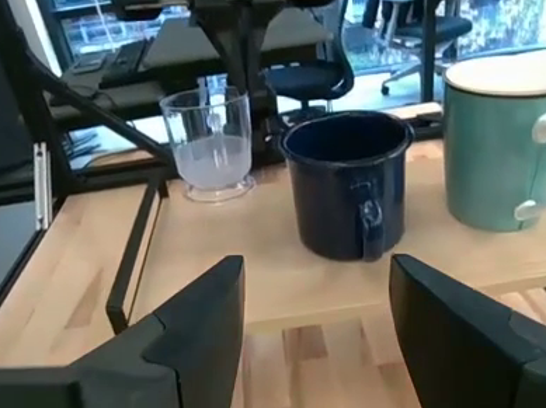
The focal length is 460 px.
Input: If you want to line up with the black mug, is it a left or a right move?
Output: Measured against the claw, the black mug lies right.
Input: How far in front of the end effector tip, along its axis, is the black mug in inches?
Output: For the fingertips to be even with the black mug, the arm must advance 7.9 in.
